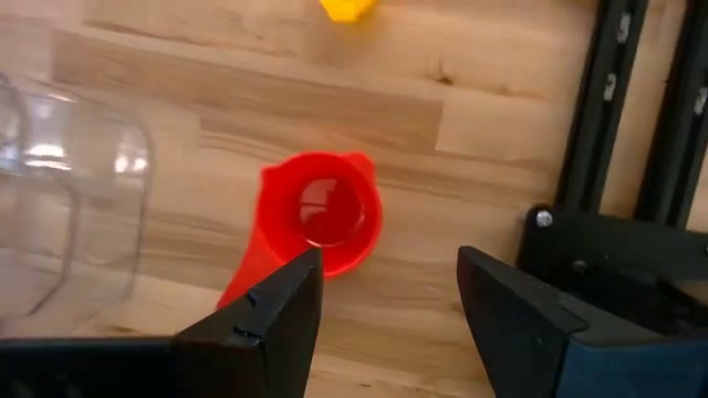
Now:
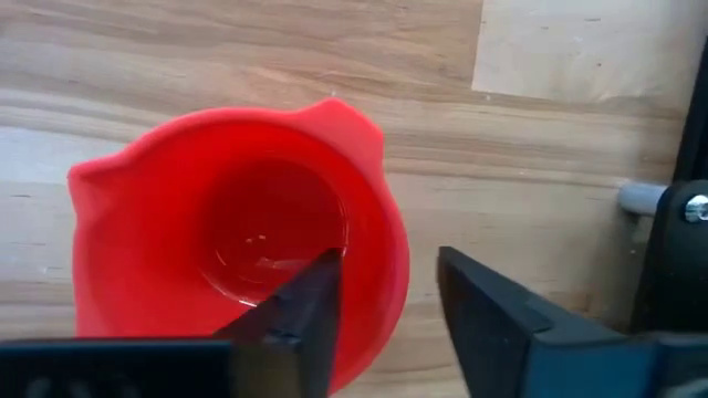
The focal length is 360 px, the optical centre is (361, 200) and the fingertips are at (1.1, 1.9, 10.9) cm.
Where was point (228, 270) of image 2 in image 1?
[306, 225]
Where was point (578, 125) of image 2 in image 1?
[496, 172]
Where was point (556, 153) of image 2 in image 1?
[482, 185]
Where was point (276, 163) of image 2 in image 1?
[334, 176]
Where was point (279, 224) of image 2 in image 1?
[331, 206]
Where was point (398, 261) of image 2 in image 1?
[376, 233]
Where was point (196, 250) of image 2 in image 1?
[296, 212]
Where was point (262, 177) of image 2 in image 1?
[327, 182]
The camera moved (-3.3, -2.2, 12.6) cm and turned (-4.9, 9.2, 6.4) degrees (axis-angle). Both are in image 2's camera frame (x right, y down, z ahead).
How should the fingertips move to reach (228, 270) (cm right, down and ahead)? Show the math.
In image 1: (306, 225)
Lens distortion: small
Corrected for the turn = (306, 225) rotated by (4.9, -9.2, -6.4) degrees = (247, 204)
Shift in y = 204 - 270 = -66 px
Pixels from centre = 204 - 200 = 4 px
Depth = (focal length * move down - pixels from centre * move ahead) / shift = (360 * (-2.2) - 4 * 12.6) / (-66) = (-792 - 50.4) / (-66) = -842.4 / (-66) = 12.8 cm
Right of the camera = (x - centre x) * depth / focal length = (228 - 361) * 12.8 / 360 = -4.7 cm
Down from the camera = (y - centre y) * depth / focal length = (270 - 200) * 12.8 / 360 = 2.5 cm
From the fingertips = (right, down, depth) - fingertips = (-4.7, 2.5, 12.8) - (1.1, 1.9, 10.9) = (-5.8, 0.6, 1.9) cm
Between the fingers? no
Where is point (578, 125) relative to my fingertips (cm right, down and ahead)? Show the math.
In image 1: (496, 172)
Lens distortion: small
Corrected for the turn = (496, 172) rotated by (4.9, -9.2, -6.4) degrees = (429, 131)
Shift in x = 429 - 578 = -149 px
Pixels from centre = 429 - 361 = 68 px
Depth = (focal length * move right - pixels from centre * move ahead) / shift = (360 * (-3.3) - 68 * 12.6) / (-149) = (-1188 - 856.8) / (-149) = -2044.8 / (-149) = 13.7 cm
Right of the camera = (x - centre x) * depth / focal length = (578 - 361) * 13.7 / 360 = 8.3 cm
Down from the camera = (y - centre y) * depth / focal length = (125 - 200) * 13.7 / 360 = -2.9 cm
From the fingertips = (right, down, depth) - fingertips = (8.3, -2.9, 13.7) - (1.1, 1.9, 10.9) = (7.2, -4.8, 2.8) cm
Between the fingers? no
